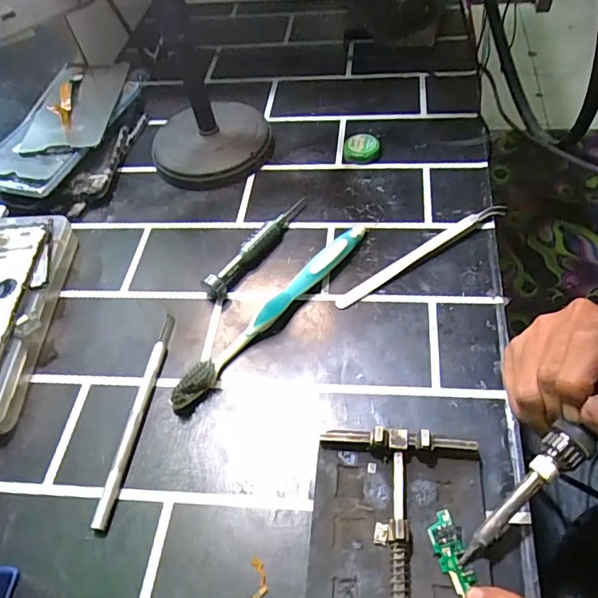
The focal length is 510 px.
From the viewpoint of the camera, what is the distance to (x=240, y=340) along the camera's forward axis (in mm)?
344

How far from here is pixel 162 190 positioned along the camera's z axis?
0.45 metres

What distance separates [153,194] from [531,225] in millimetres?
1185

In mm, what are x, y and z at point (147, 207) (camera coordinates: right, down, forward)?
(-126, -76, 438)

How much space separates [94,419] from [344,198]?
0.25m

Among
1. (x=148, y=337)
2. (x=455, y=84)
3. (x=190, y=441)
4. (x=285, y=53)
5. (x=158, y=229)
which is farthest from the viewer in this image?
(x=285, y=53)

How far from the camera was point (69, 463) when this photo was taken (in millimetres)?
315

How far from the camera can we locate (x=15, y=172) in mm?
435

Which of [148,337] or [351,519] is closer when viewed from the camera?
[351,519]

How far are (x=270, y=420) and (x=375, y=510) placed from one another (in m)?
0.08

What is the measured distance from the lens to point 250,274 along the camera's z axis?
0.38 m

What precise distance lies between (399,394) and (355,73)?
357 millimetres

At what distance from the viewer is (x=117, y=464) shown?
301 mm

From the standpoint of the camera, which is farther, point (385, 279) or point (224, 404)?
point (385, 279)

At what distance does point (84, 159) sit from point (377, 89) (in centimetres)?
29.1

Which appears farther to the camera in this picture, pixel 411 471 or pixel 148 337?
pixel 148 337

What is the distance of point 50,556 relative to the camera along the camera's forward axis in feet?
0.93

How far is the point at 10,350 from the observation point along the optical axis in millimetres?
342

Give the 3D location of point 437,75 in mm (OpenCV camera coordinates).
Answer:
(140, -225, 509)

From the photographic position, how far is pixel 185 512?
289 mm

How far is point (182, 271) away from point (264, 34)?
0.40 metres

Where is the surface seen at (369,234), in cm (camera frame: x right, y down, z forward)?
(5.4, -4.9, 39.2)

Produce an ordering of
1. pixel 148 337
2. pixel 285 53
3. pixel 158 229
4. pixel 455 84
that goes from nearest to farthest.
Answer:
pixel 148 337 < pixel 158 229 < pixel 455 84 < pixel 285 53
